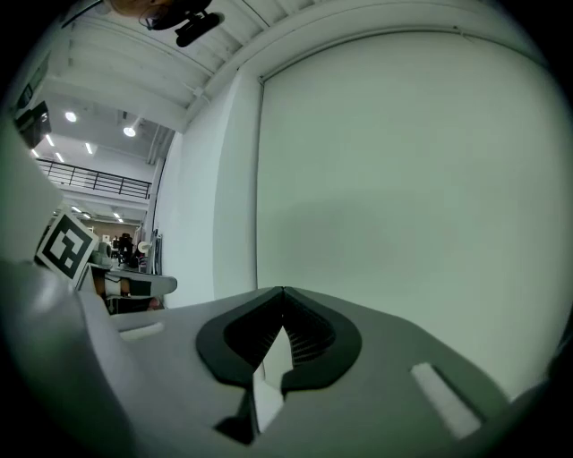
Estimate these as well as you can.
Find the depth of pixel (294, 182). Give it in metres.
0.523 m
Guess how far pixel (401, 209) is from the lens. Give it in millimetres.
305 mm
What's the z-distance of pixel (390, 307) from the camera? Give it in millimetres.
288 mm
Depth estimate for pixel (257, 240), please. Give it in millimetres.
594 mm
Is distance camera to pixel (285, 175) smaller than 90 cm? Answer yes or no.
yes
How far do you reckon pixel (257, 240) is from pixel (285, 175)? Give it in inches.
12.1 in
